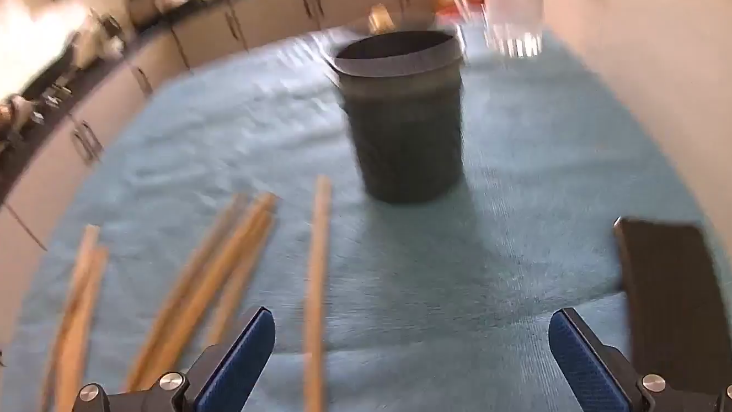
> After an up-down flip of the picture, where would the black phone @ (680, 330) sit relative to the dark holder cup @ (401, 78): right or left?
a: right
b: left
a
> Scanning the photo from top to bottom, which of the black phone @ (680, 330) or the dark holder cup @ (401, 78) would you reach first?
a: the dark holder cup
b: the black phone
a
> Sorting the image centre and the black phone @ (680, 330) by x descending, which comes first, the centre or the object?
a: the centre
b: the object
b
